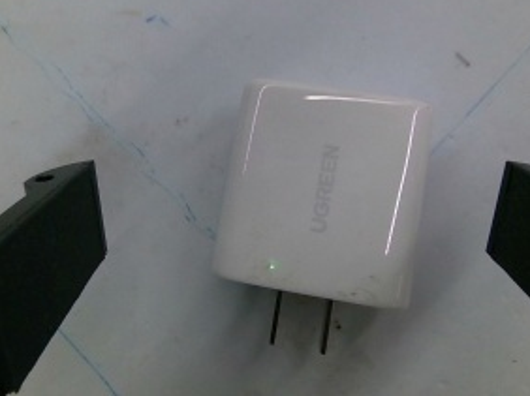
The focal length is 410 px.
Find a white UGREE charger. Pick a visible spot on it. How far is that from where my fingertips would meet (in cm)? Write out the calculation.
Where the fingertips would meet: at (295, 178), depth ≈ 11.2 cm
White UGREE charger: at (324, 194), depth ≈ 9.4 cm
Forward = object depth - fingertip depth = 9.4 - 11.2 = -1.8 cm
Right of the fingertips ≈ 0.5 cm
Down from the fingertips ≈ 0.3 cm
Total distance = sqrt(forward^2 + right^2 + down^2) = sqrt((-1.8)^2 + 0.5^2 + 0.3^2) = 1.9 cm
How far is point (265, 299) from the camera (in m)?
0.119
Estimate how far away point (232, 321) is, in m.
0.119
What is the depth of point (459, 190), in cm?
11.8
